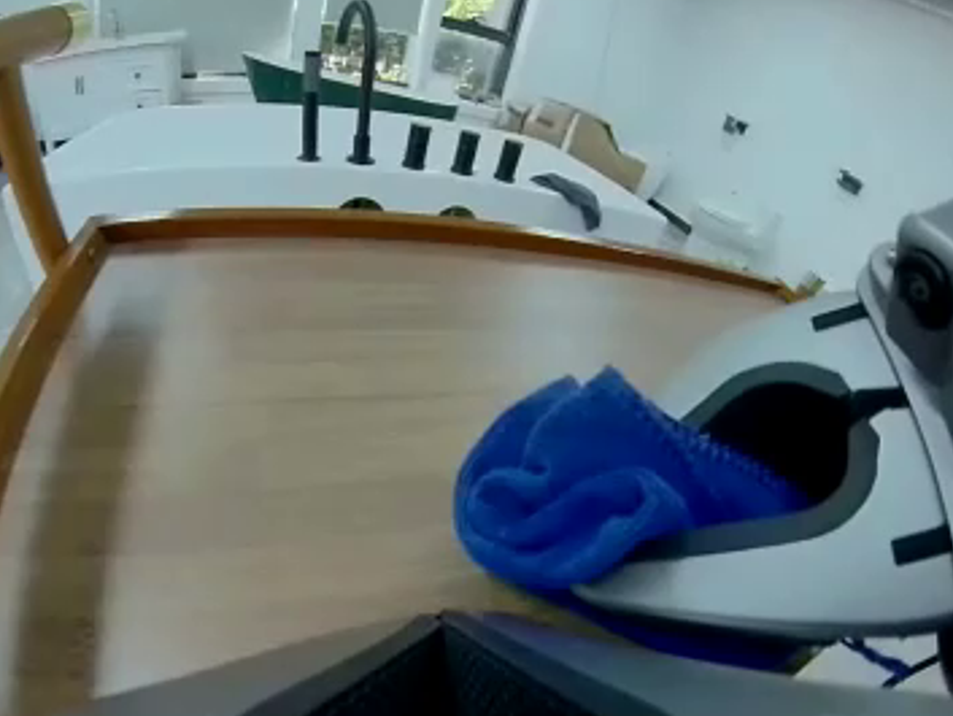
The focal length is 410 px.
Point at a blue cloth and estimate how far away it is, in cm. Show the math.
Position in the image: (581, 476)
Edge pixels: (586, 385), (640, 544)
Size in the image = √((640 − 586)² + (544 − 385)²) = 168 px
True size ≈ 4.3 cm
Depth = focal length × true size / size in the image = 410 × 4.3 / 168 = 10.5 cm
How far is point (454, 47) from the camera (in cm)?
291.2
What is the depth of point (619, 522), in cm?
9.4
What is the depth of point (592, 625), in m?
0.124
